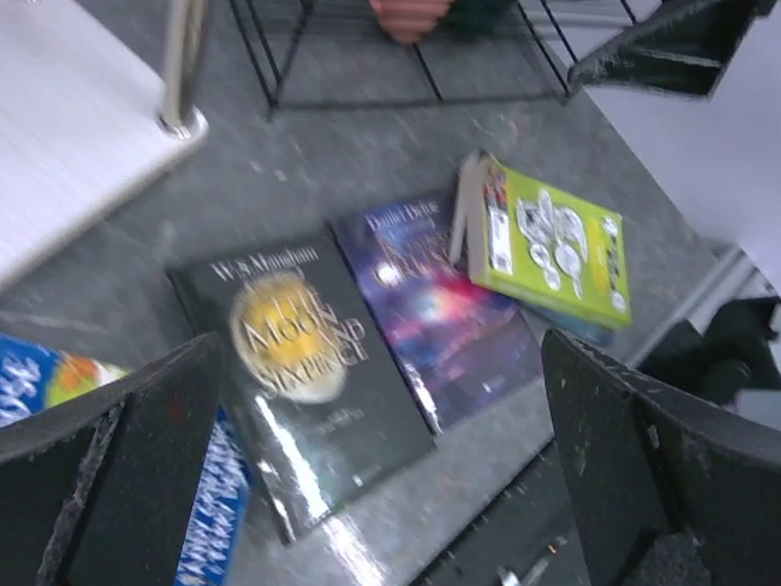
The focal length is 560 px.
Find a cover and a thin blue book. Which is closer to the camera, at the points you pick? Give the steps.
Cover: at (326, 415), depth ≈ 41.9 cm
Thin blue book: at (4, 380), depth ≈ 34.8 cm
Comparison: 34.8 < 41.9
Closer to the camera: thin blue book
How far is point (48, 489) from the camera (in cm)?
7.3
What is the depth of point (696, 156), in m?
0.777
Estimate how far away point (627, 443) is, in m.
0.097
